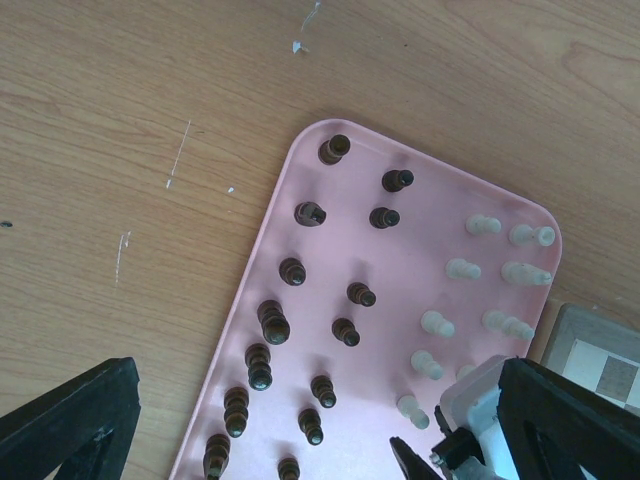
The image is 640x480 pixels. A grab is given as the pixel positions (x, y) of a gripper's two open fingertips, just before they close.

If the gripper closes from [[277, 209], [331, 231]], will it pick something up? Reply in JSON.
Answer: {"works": true}

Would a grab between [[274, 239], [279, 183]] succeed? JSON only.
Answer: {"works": false, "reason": "slips"}

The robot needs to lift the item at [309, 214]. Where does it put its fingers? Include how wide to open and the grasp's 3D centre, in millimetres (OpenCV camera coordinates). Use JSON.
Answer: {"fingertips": [[304, 242], [308, 190]], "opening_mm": 35, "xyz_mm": [-7, -17, 263]}

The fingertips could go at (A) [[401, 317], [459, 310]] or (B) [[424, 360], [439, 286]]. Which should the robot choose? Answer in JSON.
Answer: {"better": "A", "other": "blocked"}

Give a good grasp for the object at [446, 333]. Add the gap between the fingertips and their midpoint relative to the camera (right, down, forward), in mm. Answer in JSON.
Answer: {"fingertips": [[411, 325], [451, 318]], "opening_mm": 32, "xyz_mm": [84, 58, 286]}

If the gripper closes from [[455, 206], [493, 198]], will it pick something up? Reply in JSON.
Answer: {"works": false, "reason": "misses"}

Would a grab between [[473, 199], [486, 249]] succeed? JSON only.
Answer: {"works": true}

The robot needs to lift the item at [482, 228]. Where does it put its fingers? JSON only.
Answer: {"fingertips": [[475, 206], [479, 244]]}

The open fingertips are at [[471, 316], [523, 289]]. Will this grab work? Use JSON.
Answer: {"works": false, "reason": "misses"}

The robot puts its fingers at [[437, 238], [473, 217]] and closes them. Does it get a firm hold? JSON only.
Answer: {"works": false, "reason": "misses"}

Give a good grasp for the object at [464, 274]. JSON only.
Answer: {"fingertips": [[438, 277], [475, 259]]}

